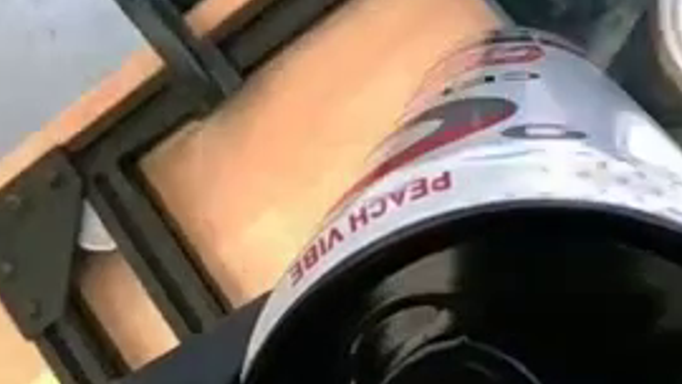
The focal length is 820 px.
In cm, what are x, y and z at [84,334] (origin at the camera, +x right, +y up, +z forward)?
(-10.9, -6.1, 36.2)

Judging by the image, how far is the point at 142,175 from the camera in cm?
37.1

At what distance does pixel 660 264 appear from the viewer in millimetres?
69

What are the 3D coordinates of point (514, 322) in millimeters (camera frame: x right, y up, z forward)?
(15, -11, 71)

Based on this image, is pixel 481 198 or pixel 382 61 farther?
pixel 382 61

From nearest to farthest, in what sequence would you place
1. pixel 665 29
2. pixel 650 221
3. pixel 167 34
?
pixel 650 221 < pixel 665 29 < pixel 167 34

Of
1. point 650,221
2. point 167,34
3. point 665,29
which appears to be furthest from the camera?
point 167,34

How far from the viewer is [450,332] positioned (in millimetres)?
73

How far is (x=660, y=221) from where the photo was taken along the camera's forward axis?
0.066 meters

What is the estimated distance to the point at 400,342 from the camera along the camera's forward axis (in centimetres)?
7.4

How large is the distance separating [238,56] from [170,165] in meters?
0.060

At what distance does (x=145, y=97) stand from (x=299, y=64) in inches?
2.61

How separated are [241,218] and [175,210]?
0.031 m

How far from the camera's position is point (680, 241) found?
0.066m

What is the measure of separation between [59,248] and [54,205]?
18 millimetres

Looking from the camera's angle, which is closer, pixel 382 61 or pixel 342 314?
pixel 342 314

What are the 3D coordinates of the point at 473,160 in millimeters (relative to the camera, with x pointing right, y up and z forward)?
(13, 3, 78)

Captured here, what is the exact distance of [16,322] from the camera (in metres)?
0.360

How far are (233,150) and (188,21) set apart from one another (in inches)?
2.27

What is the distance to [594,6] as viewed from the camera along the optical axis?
0.840 ft

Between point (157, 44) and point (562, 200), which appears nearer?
point (562, 200)

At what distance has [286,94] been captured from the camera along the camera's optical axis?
35.7 cm

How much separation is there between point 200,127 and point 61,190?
0.208ft
